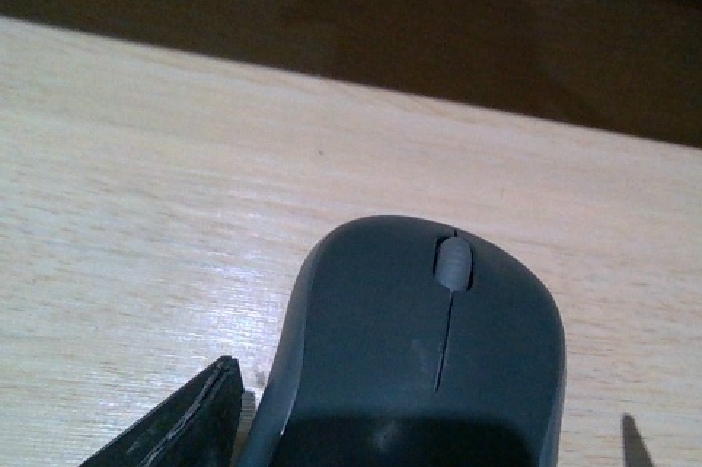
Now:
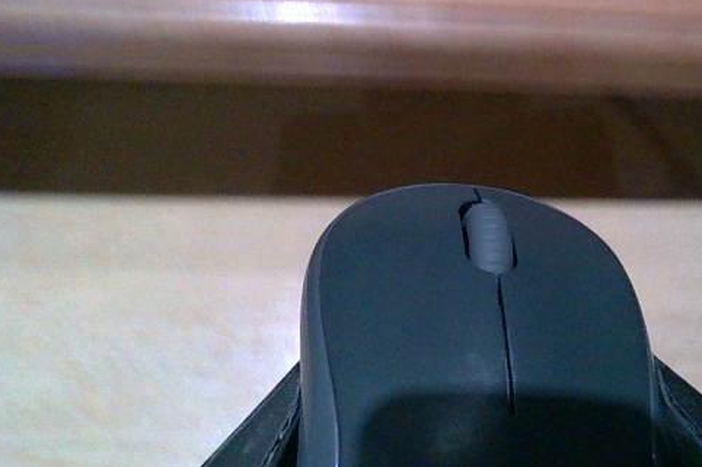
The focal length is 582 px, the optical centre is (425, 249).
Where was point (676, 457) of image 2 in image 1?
on the gripper
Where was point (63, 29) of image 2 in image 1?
out of view
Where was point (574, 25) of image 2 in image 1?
out of view
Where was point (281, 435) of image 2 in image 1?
on the gripper
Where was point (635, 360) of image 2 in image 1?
on the gripper
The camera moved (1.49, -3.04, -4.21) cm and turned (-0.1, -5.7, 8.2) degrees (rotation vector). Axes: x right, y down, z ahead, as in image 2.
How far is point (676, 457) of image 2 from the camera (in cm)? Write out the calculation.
Match in image 1: it moves with the camera, so can't triangulate
Depth ~ 8.3 cm
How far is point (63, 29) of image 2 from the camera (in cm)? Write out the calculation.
Match in image 1: out of view, so can't triangulate
Depth ~ 15.0 cm
